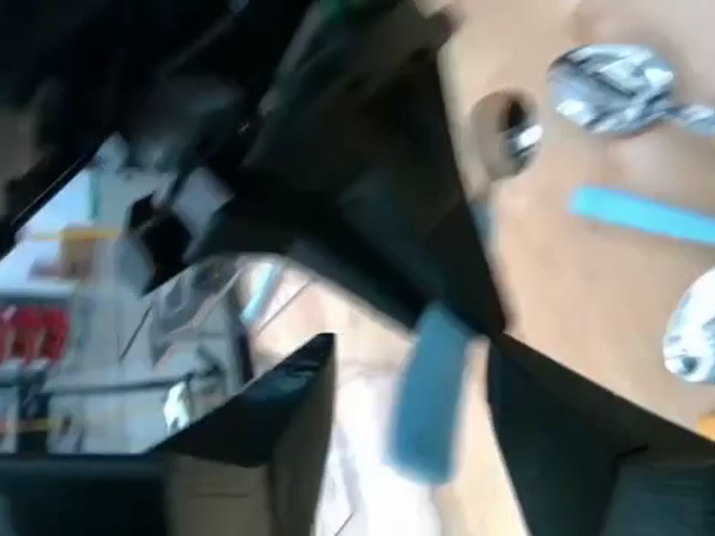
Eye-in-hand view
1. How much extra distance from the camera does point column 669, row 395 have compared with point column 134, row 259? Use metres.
0.06m
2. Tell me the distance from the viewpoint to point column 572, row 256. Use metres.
0.26m
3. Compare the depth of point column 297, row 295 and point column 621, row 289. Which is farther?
Point column 297, row 295
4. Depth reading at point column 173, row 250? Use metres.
0.15m
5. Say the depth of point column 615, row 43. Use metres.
0.25m
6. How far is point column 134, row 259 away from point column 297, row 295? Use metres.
0.36m
